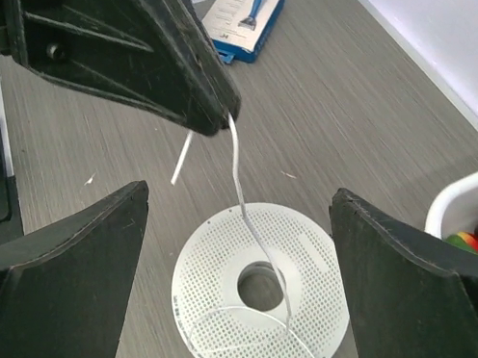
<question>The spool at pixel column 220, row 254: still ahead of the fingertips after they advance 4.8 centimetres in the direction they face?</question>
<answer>Yes.</answer>
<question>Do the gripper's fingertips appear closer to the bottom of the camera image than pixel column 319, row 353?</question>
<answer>No.</answer>
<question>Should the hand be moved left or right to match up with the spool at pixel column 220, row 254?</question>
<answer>Left.</answer>
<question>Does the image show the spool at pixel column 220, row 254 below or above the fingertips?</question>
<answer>Below.</answer>
